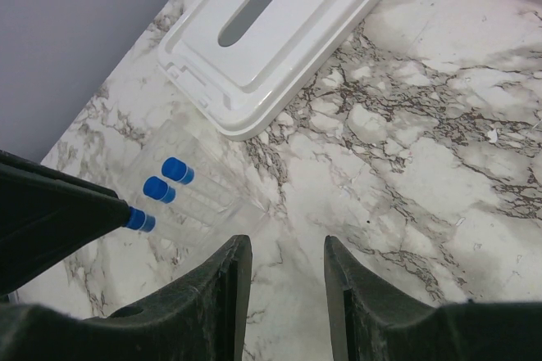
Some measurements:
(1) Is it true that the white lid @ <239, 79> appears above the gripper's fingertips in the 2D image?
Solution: yes
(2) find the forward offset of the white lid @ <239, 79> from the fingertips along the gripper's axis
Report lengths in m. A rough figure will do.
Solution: 0.21 m
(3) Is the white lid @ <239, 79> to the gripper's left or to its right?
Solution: left
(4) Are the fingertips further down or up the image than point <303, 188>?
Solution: down
